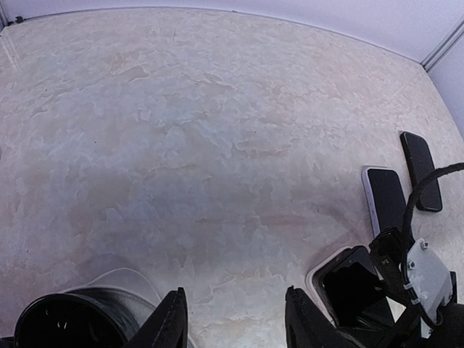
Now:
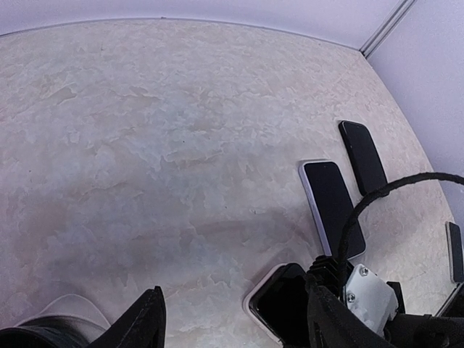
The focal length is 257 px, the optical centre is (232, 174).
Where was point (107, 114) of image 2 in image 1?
[180, 97]
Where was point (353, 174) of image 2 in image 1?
[411, 185]
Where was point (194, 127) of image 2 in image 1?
[266, 119]
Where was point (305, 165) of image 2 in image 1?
[368, 170]
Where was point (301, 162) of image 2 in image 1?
[364, 167]
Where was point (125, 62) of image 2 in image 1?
[198, 49]
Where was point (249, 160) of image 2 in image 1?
[317, 158]
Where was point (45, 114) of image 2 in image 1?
[115, 89]
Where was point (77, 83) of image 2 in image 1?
[149, 63]
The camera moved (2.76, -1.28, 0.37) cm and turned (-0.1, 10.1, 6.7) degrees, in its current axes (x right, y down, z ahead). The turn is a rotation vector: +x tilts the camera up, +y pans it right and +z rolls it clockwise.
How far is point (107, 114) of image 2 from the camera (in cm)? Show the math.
Same point in image 1: (180, 97)
Lens distortion: too large to triangulate
Depth ≈ 30.2 cm
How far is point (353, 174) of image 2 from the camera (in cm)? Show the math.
Same point in image 1: (411, 185)
Lens distortion: too large to triangulate
Depth ≈ 40.1 cm
